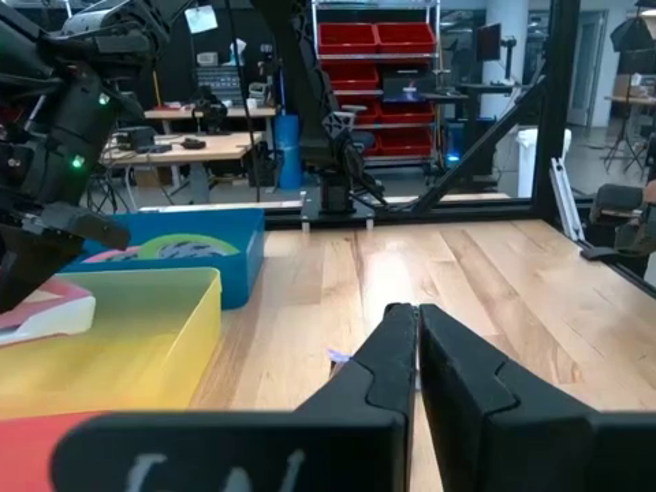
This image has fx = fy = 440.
To reach the pink stapler, the hand has to go left.
Along the gripper's pointing direction, the pink stapler lies ahead of the fingertips by 0.245m.
